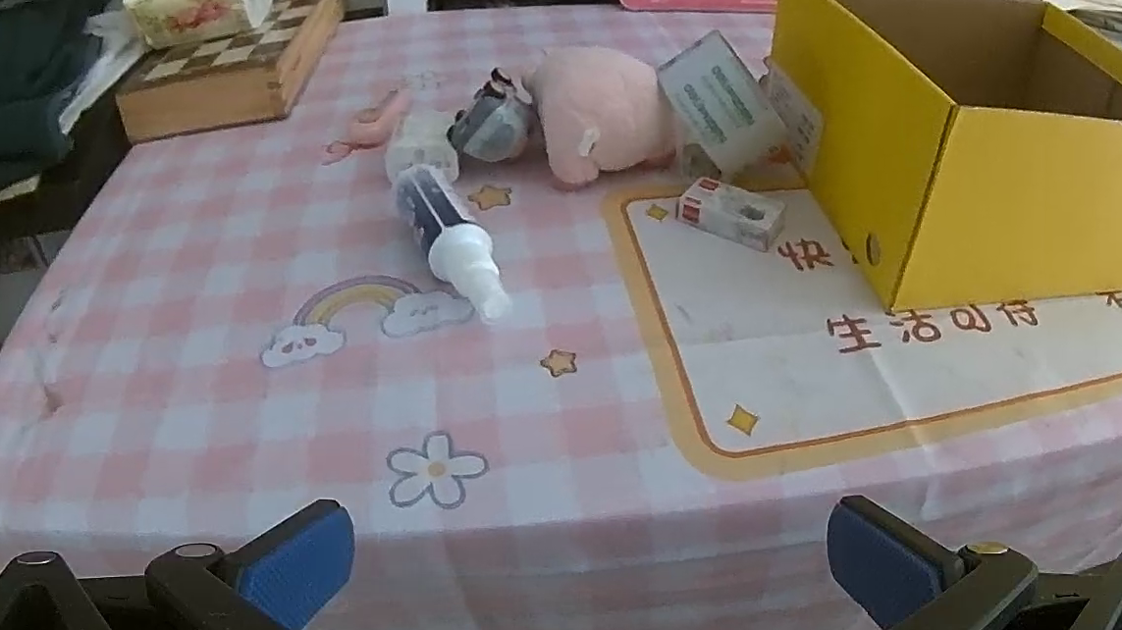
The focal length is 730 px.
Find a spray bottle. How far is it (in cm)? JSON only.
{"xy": [440, 211], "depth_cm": 35.9}
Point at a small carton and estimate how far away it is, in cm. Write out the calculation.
Pixel: (731, 213)
Opposite edges: (681, 195), (782, 229)
Span in the image = √((782 − 681)² + (229 − 195)²) = 107 px
True span ≈ 5.9 cm
Distance = focal length × true span / span in the image = 730 × 5.9 / 107 = 40.3 cm
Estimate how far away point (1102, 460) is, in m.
0.298
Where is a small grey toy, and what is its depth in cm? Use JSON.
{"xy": [494, 123], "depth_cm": 40.9}
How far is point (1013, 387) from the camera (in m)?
0.317
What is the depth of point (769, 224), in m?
0.386
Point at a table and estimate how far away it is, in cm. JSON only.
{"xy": [199, 397], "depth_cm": 30.5}
